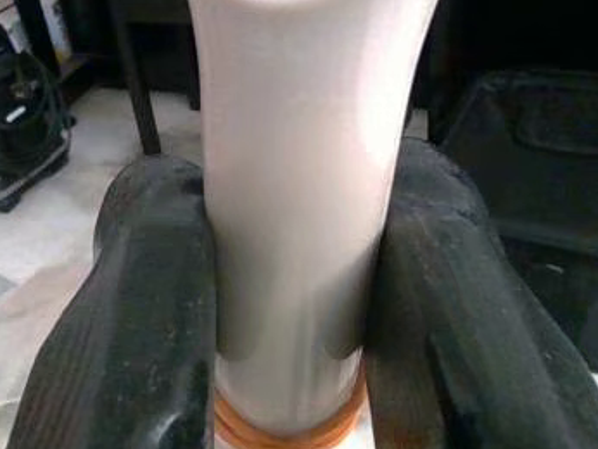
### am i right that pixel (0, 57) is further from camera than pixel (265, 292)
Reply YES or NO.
YES.

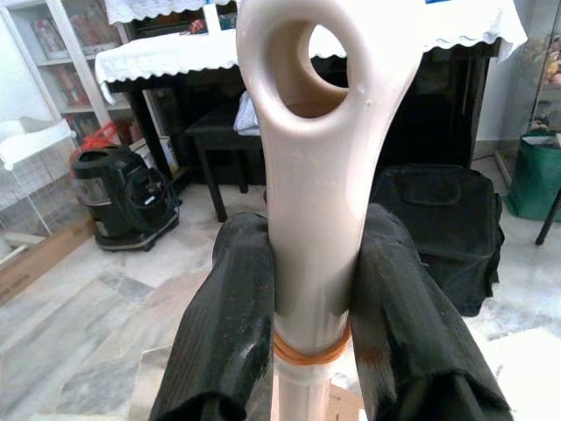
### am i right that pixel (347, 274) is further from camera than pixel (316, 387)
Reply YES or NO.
NO.

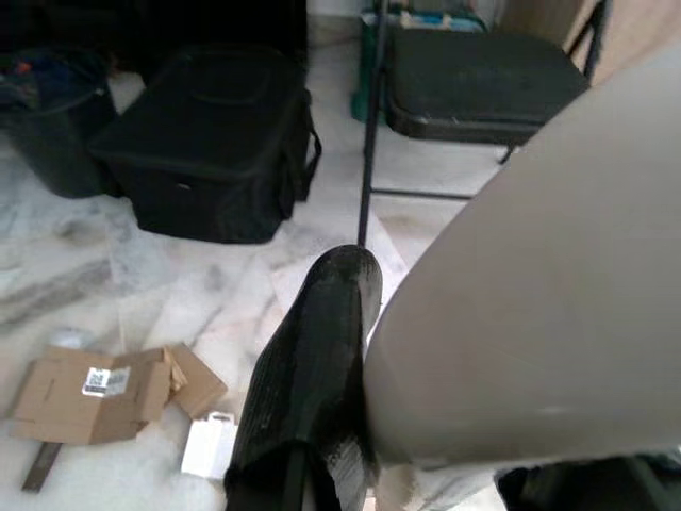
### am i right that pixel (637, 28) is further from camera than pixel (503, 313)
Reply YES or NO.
YES.

